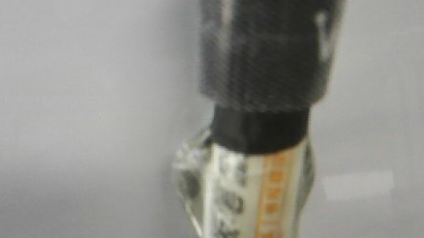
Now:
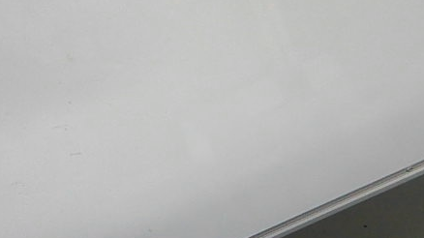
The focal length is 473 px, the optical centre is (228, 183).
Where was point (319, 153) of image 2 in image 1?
out of view
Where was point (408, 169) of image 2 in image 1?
out of view
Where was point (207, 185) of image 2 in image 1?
out of view
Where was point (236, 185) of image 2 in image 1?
out of view
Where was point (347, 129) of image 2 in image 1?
out of view
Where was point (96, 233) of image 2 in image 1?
out of view
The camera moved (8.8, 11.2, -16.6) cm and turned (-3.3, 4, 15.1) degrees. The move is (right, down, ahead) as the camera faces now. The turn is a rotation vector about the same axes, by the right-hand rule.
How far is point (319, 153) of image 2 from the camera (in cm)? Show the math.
In image 1: out of view, so can't triangulate
Depth by eye ≈ 41.5 cm
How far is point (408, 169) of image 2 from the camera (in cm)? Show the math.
In image 1: out of view, so can't triangulate
Depth by eye ≈ 46.1 cm
